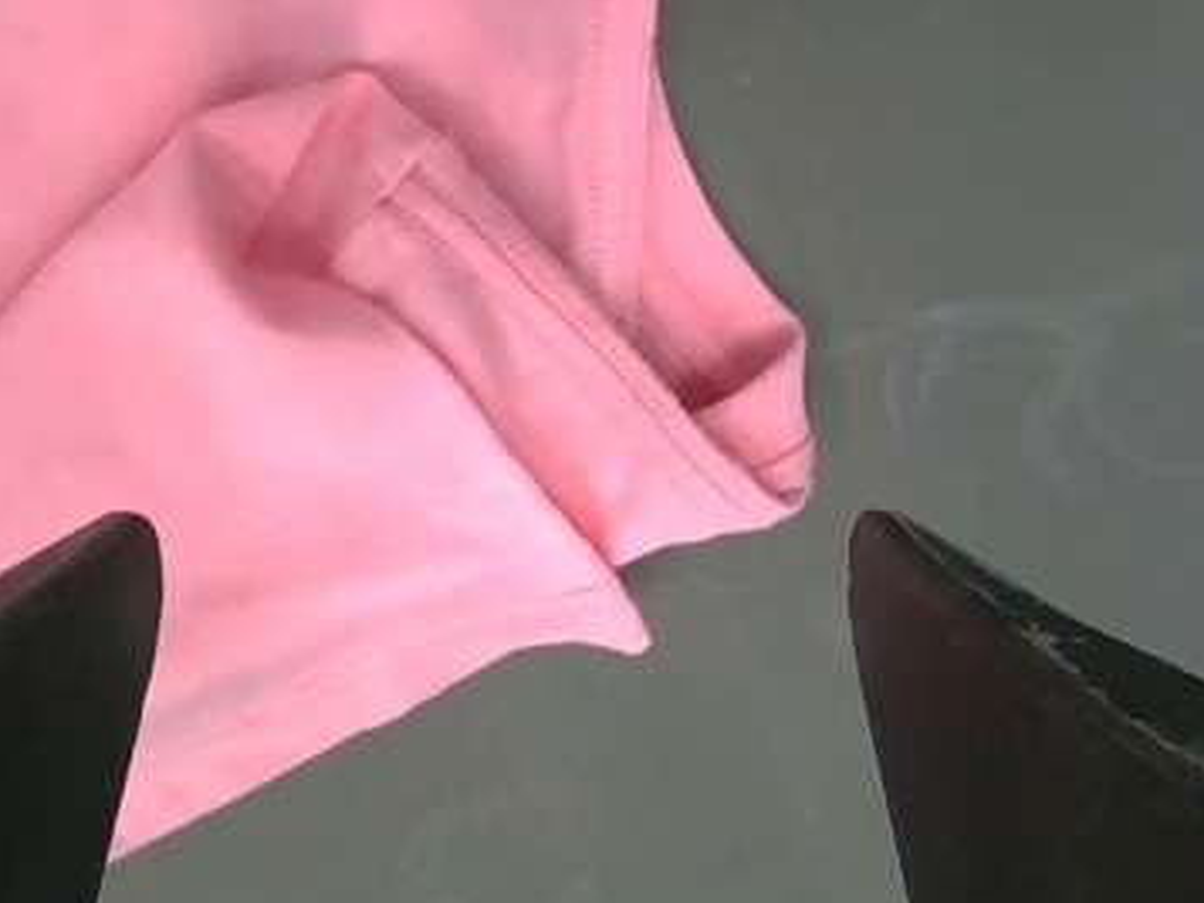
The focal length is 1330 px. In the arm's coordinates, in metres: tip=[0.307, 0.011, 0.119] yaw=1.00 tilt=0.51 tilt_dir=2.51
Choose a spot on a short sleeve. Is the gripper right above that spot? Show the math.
Short sleeve: at (468, 350)
Spot straight below the gripper: (490, 299)
Error right in the image ≈ -0.004 m
Error up in the image ≈ -0.009 m
Image right, in the arm's axes = (cos(yaw), sin(yaw)) = (cos(1.00), sin(1.00)) = (0.540, 0.841)
Image up, in the arm's axes = (-sin(yaw), cos(yaw)) = (-0.841, 0.540)
Move = error right × image right + error up × image up = -0.004 × (0.540, 0.841) + (-0.009) × (-0.841, 0.540) = (0.005, -0.008) m
New position = tip + move = (0.307, 0.011) + (0.005, -0.008) = (0.312, 0.003) m
Distance to move = √(0.005² + (-0.008)²) = 0.009 m
Lined up (within 0.02 m)? 0.009 < 0.02, so yes
